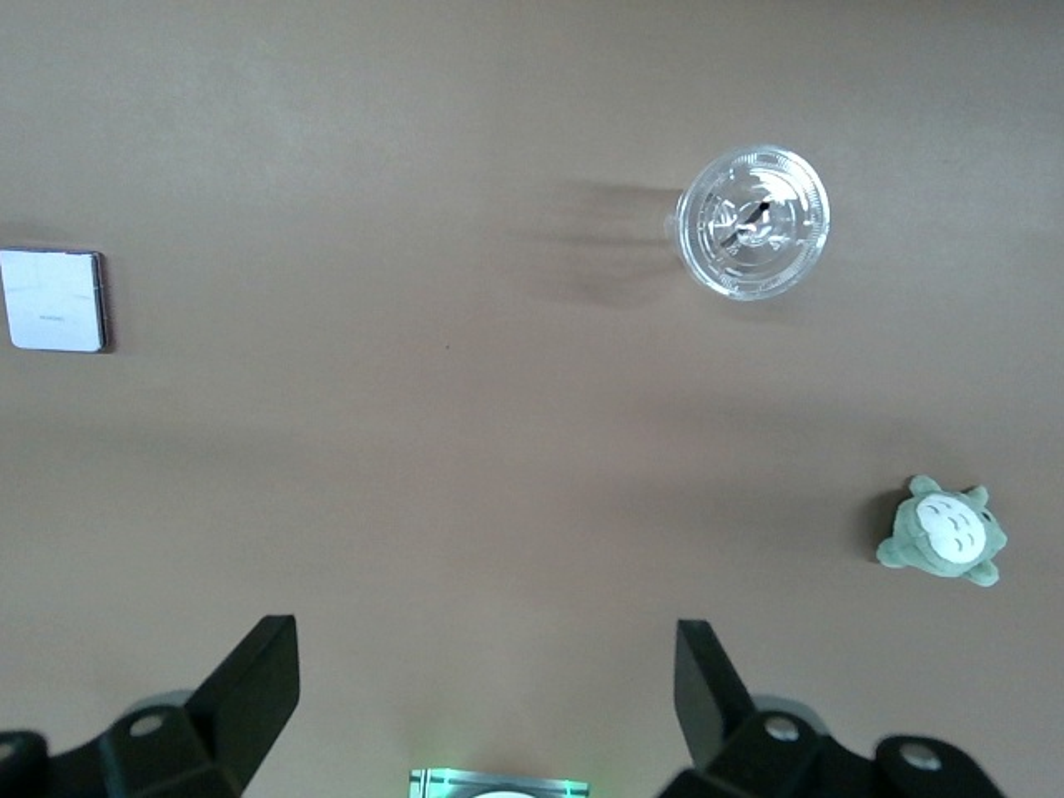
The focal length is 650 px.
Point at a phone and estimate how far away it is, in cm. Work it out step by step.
Position in the image: (52, 300)
Edge pixels: (54, 250), (54, 349)
Span in the image = 349 - 250 = 99 px
Physical span ≈ 8.6 cm
Distance from the camera = focal length × physical span / span in the image = 650 × 8.6 / 99 = 56.5 cm
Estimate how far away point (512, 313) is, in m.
0.572
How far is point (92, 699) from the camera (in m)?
0.667
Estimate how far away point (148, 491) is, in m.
0.609
